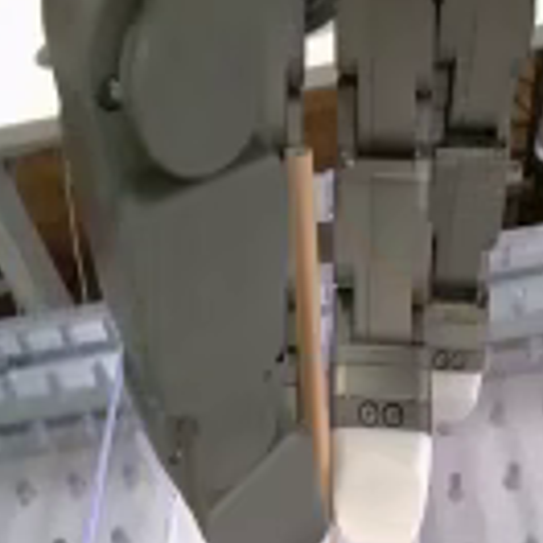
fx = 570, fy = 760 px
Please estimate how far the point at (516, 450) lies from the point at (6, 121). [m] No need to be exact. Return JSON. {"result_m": 0.55}
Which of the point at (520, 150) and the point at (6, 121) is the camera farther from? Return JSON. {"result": "point at (520, 150)"}
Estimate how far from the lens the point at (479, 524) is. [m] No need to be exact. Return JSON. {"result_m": 0.23}
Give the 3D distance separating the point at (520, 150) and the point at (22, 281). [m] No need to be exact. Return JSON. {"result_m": 1.28}
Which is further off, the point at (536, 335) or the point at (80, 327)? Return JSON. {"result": "point at (80, 327)"}
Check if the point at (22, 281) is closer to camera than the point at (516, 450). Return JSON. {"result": false}
